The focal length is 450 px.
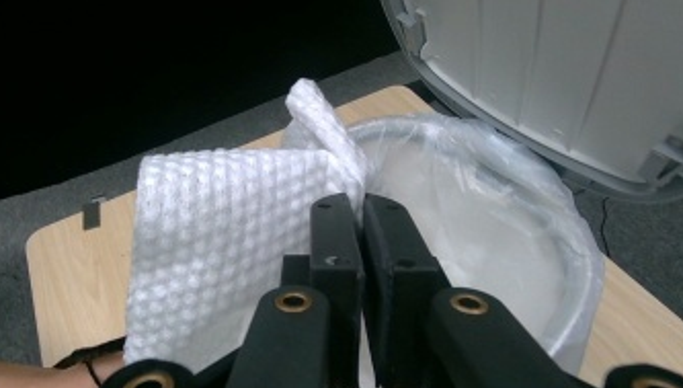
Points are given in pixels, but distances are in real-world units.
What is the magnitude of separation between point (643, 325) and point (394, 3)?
42.7 centimetres

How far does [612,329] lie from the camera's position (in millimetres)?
475

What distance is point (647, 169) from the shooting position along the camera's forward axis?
208 millimetres

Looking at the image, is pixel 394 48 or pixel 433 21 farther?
pixel 394 48

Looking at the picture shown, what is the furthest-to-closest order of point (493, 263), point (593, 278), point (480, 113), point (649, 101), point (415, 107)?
point (415, 107) > point (493, 263) > point (480, 113) > point (593, 278) > point (649, 101)

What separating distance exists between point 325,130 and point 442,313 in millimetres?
93

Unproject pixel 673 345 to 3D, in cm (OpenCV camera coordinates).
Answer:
(32.8, 15.1, 46.3)

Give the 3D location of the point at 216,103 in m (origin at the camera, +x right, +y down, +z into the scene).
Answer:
(-0.391, -0.282, 1.368)

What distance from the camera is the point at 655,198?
0.224 meters

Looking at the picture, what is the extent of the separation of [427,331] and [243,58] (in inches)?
52.63

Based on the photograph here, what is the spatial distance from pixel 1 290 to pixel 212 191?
149.6 centimetres

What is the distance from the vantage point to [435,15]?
0.260 meters

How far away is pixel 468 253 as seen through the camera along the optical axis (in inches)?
13.21

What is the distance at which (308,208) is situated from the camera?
13.9 cm

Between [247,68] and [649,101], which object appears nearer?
[649,101]

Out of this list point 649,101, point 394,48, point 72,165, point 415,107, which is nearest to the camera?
point 649,101

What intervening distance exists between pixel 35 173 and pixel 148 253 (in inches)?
53.97

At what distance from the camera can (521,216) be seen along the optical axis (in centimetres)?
28.4

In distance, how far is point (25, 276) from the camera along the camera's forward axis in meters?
1.252

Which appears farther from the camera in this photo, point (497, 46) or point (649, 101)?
point (497, 46)

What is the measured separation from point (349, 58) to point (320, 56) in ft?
0.466

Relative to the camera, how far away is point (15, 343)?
3.709 feet

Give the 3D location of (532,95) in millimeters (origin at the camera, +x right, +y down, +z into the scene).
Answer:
(103, -53, 249)
